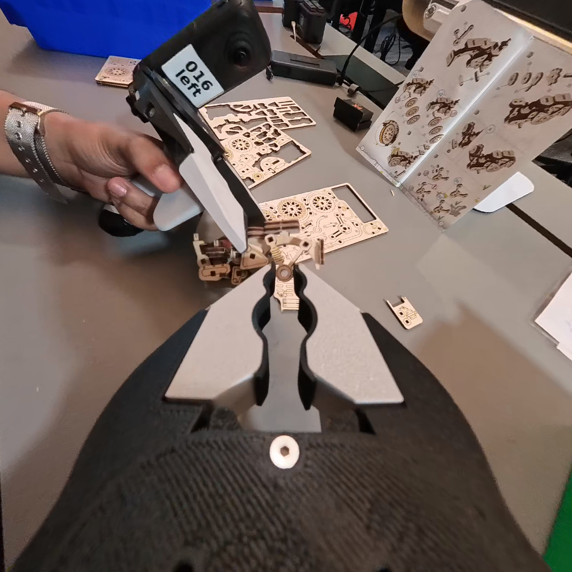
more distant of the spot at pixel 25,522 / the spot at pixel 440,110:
the spot at pixel 440,110
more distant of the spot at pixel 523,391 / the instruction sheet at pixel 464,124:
the instruction sheet at pixel 464,124
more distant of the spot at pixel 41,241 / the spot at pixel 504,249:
the spot at pixel 504,249
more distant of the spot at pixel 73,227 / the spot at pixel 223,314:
the spot at pixel 73,227
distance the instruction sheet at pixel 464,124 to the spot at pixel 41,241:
45.0 centimeters
